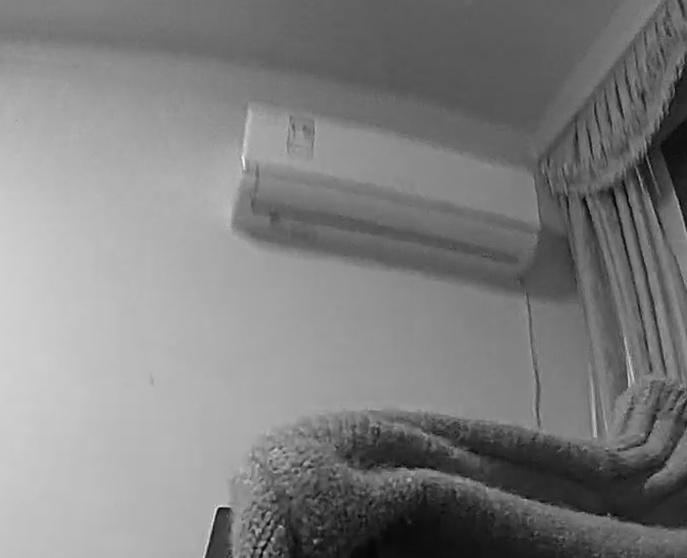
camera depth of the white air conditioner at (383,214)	1.59 metres
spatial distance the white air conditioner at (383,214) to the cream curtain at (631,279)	0.69 metres
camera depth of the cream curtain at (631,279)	1.57 metres
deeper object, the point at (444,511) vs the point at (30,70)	The point at (30,70)
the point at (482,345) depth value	1.65 metres
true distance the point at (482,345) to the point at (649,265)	0.51 metres
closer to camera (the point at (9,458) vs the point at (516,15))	The point at (9,458)
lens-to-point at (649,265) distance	1.53 metres
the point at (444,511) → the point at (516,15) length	1.80 metres
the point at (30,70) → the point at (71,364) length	0.98 metres
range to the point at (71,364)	1.32 metres
